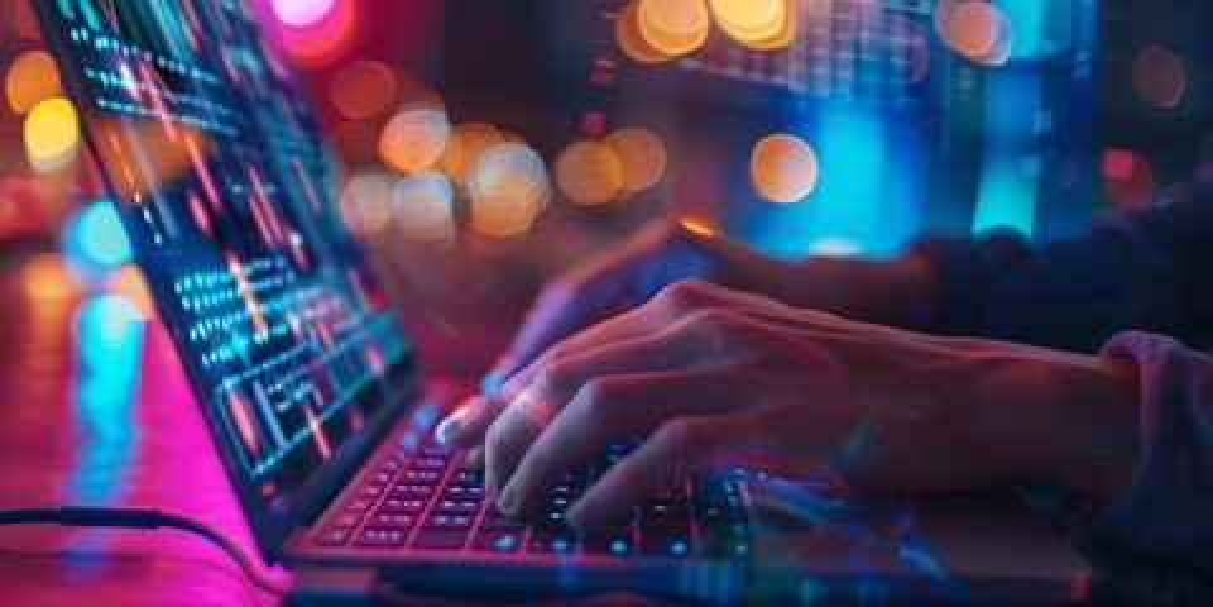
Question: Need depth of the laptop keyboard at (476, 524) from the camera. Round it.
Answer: 0.58 m

